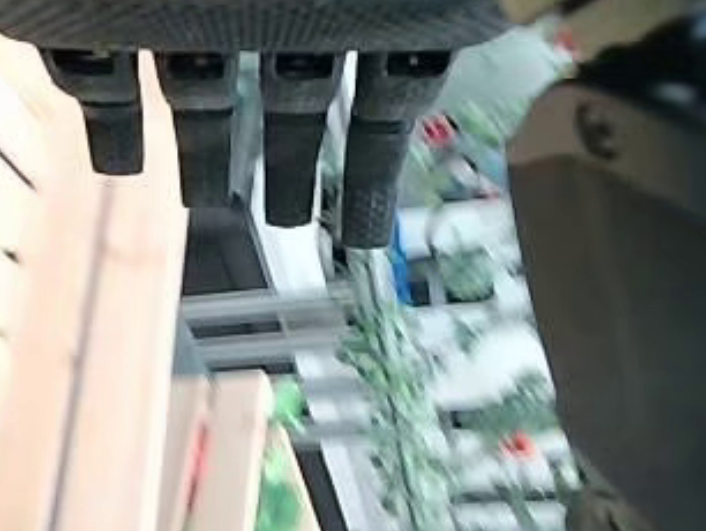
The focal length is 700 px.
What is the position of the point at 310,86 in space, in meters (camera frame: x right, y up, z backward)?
(-0.007, 0.029, -0.115)

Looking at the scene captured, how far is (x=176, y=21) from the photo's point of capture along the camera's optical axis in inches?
2.87

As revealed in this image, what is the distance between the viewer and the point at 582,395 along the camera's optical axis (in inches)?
3.45

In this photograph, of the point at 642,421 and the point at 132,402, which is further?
the point at 132,402

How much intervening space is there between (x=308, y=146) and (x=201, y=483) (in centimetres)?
56.1

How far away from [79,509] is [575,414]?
37.0 cm

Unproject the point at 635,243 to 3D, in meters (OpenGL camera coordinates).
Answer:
(0.027, 0.002, -0.072)

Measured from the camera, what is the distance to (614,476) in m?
0.090

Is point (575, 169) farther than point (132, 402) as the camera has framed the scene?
No

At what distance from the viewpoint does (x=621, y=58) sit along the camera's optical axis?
6.8cm

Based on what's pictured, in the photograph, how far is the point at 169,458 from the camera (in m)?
0.653

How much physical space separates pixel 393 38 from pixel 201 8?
0.075 feet

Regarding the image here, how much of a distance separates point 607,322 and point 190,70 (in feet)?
0.248

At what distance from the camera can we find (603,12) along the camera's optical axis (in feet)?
0.217

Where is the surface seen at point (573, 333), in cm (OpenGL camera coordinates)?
(2.5, -0.8, -8.4)

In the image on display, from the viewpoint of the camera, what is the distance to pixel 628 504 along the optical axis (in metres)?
0.091

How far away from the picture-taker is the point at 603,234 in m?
0.075

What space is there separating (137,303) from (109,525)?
0.459 ft

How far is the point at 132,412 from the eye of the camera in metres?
0.415

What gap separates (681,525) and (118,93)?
0.105 meters

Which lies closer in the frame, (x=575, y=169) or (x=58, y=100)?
(x=575, y=169)
